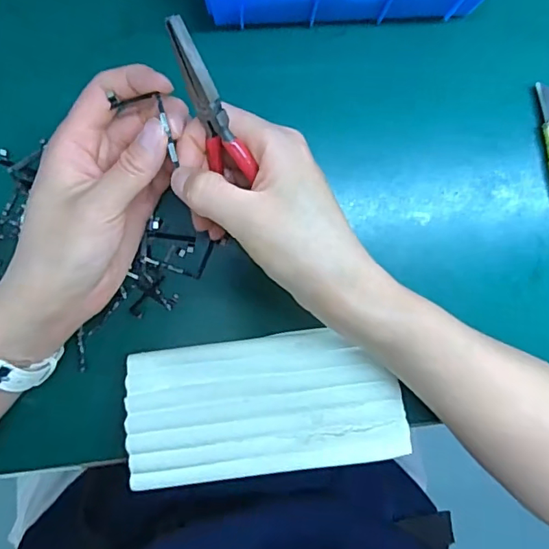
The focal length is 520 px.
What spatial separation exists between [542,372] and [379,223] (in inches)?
5.01

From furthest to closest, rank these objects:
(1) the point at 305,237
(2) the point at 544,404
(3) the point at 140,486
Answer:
(3) the point at 140,486 > (2) the point at 544,404 > (1) the point at 305,237

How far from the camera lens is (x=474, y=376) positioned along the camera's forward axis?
27.7cm

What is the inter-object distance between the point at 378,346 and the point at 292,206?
0.281ft

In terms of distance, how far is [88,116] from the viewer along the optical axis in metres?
0.260

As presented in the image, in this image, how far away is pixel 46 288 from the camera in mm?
258

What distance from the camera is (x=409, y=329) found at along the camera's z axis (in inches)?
10.37

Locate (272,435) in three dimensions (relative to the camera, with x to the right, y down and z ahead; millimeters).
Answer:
(-1, 95, 337)

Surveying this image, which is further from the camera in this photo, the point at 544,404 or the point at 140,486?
the point at 140,486

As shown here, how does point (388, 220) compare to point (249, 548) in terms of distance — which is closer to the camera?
point (249, 548)

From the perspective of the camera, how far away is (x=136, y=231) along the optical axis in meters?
0.307

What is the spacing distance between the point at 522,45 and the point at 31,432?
1.336ft

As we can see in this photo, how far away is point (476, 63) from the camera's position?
1.115ft

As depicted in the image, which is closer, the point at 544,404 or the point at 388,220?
the point at 544,404

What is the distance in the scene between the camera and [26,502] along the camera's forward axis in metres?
0.513

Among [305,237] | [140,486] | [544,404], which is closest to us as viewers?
[305,237]

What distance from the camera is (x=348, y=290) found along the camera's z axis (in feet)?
0.839

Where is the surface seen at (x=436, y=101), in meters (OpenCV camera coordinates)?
(0.113, -0.121, 0.341)

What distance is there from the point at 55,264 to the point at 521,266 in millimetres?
288

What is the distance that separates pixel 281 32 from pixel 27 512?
1.541 feet

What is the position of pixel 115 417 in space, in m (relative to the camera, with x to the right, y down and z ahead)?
(-0.098, 0.084, 0.338)

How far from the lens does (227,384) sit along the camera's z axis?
0.333 meters

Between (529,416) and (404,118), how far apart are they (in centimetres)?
19.4
